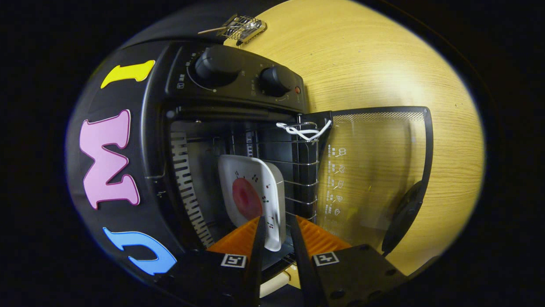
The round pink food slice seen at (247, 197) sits 19.8 centimeters from the camera.
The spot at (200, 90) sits 8.1 centimeters from the camera.
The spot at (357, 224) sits 15.7 centimeters from the camera.
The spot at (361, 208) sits 15.3 centimeters from the camera.
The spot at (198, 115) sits 9.0 centimeters from the camera.
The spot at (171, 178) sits 7.6 centimeters from the camera.
